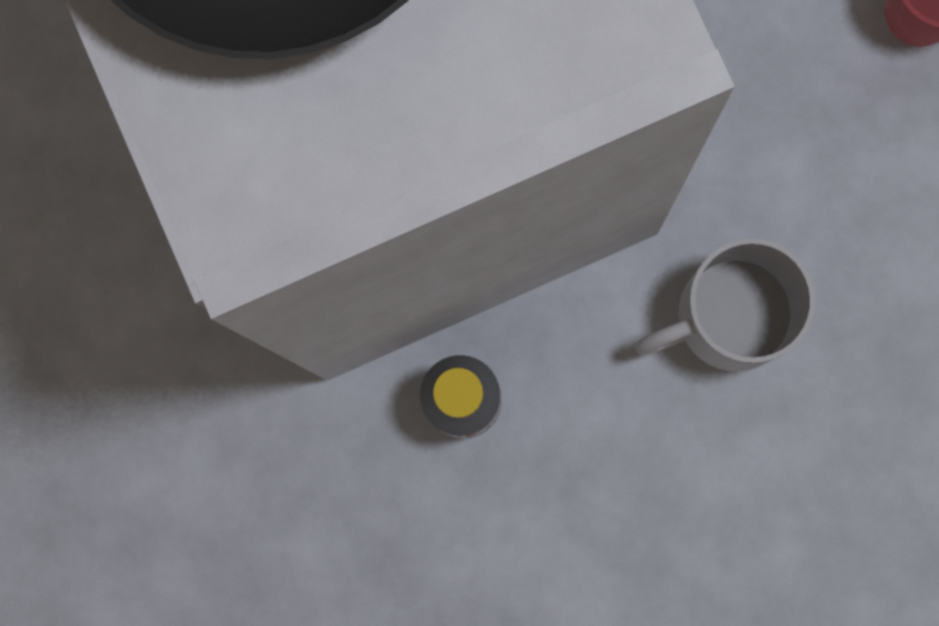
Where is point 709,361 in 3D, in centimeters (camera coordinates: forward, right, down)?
(131.1, 15.8, 3.2)

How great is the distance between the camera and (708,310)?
4.360 ft

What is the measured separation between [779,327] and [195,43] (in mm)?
624

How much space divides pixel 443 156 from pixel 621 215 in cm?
30.6

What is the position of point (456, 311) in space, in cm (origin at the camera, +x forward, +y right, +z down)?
(125.8, -0.8, -0.1)

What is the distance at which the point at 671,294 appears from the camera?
1.335 metres

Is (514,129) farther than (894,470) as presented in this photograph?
No

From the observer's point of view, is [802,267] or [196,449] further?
[196,449]

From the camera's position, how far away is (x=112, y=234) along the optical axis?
4.426 ft

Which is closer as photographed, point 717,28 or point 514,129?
point 514,129

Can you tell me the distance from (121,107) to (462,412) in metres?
0.421

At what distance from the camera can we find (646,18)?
0.848 meters

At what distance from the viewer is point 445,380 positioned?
122.0 centimetres

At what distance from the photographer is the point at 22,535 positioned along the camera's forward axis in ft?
4.374

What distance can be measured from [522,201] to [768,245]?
36.9 centimetres

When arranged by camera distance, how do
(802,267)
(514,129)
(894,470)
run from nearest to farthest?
(514,129) → (802,267) → (894,470)

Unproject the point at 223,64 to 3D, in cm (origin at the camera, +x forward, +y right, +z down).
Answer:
(85.2, -10.5, -10.7)

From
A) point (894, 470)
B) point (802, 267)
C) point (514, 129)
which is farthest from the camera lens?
point (894, 470)

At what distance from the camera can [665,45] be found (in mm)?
847

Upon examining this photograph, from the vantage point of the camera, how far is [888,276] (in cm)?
133.2

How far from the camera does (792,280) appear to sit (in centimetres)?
128.0

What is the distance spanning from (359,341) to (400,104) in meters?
0.354

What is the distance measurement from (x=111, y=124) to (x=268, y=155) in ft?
1.758
